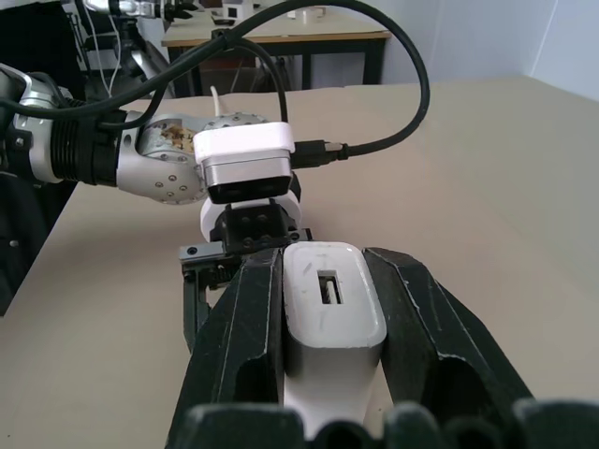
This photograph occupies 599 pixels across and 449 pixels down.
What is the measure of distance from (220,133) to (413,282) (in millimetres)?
134

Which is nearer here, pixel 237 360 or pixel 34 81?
pixel 237 360

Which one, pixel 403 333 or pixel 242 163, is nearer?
pixel 403 333

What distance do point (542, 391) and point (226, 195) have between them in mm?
216

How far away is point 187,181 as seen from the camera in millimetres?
265

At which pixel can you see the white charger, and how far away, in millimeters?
(332, 310), 81 millimeters

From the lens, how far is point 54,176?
10.15 inches

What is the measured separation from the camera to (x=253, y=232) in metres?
0.219

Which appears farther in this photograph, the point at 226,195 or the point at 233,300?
the point at 226,195

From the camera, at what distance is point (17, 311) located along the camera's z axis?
0.873 ft

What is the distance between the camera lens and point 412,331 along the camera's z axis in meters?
0.066

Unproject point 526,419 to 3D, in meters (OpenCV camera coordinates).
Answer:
(0.029, 0.025, 0.046)

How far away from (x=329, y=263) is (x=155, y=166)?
0.201 meters

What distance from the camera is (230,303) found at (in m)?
0.070

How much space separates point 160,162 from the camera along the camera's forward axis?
256mm

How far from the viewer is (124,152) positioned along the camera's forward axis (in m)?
0.254

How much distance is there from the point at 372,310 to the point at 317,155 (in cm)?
13.8

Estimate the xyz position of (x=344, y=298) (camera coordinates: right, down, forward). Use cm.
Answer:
(1.1, 1.7, 8.4)
